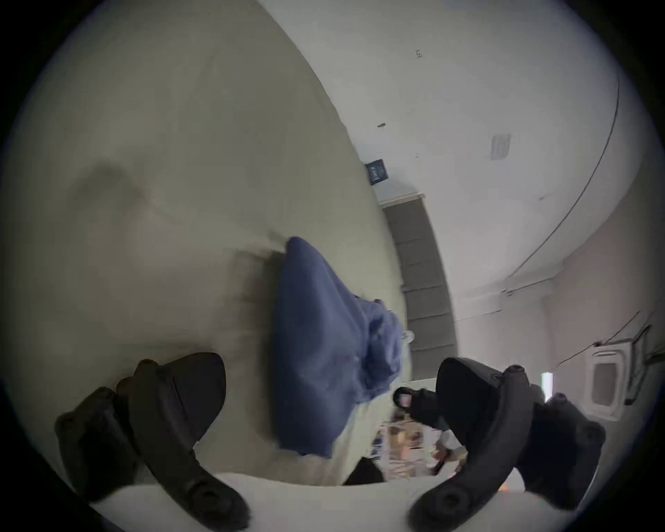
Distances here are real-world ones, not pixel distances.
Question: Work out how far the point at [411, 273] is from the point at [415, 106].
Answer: About 89.2 cm, straight-line.

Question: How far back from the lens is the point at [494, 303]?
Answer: 326.1 cm or so.

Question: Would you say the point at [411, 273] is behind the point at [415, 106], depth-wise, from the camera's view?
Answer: Yes

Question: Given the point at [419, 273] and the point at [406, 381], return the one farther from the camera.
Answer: The point at [419, 273] is more distant.

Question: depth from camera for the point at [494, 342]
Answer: The depth is 299.2 cm.

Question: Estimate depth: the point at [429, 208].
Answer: That's 143.2 cm.

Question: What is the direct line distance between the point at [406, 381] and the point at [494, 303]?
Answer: 397.1 cm or so.

